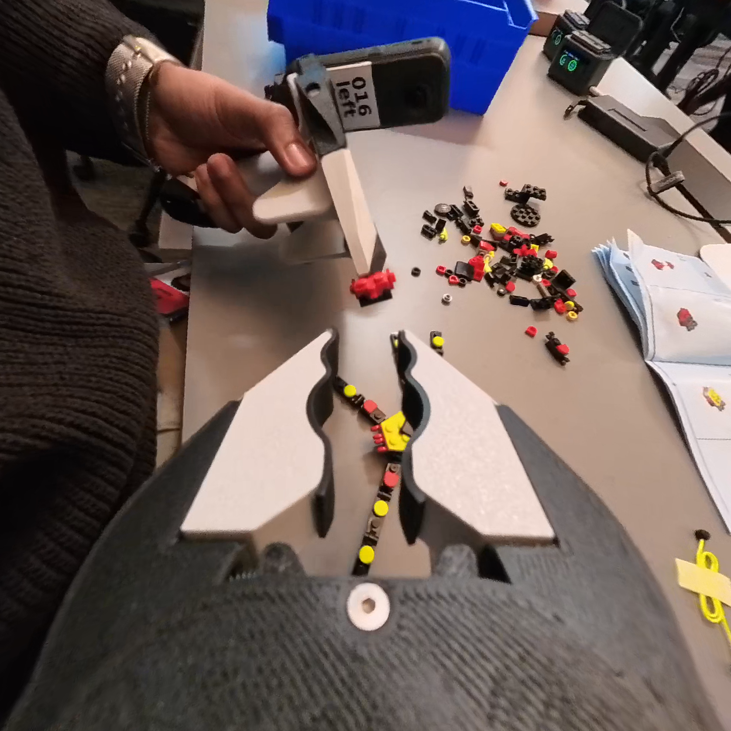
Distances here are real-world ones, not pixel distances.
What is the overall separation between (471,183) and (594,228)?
14.3 cm

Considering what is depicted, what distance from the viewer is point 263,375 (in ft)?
0.773

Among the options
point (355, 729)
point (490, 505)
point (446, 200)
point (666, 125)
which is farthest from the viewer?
point (666, 125)

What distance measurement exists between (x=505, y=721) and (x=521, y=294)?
31.7 cm

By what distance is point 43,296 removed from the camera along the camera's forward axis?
0.136 metres

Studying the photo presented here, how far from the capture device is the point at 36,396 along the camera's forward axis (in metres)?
0.125

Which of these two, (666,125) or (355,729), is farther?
(666,125)

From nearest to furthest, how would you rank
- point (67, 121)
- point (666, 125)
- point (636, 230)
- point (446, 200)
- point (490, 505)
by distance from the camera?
point (490, 505), point (67, 121), point (446, 200), point (636, 230), point (666, 125)

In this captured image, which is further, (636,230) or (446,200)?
(636,230)

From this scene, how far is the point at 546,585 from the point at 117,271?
0.233 m

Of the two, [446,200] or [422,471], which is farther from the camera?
[446,200]

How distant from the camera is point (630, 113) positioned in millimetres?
500

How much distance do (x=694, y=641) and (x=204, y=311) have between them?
0.360m

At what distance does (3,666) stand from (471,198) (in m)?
0.444

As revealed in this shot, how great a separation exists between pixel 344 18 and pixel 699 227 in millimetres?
478

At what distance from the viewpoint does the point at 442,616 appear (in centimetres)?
4.9

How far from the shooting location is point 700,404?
270mm

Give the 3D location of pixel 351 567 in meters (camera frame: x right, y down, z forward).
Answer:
(-0.007, 0.107, 0.189)

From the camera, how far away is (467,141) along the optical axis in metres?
0.430

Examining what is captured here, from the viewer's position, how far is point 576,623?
5.1cm

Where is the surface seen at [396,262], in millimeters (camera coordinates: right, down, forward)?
(28, -91, 308)

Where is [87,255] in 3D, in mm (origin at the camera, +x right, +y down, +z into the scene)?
(-145, -58, 185)

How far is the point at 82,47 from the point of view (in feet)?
0.711
